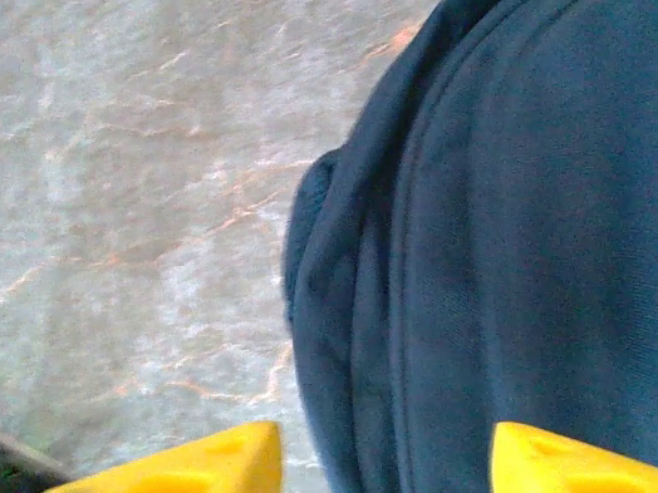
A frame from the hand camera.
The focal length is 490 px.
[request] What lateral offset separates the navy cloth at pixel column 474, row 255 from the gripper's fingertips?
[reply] Right 1.1 inches
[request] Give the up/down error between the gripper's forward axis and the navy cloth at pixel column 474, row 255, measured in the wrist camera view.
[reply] Up 0.1 inches
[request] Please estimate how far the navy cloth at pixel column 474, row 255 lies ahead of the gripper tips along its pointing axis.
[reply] 3.1 inches
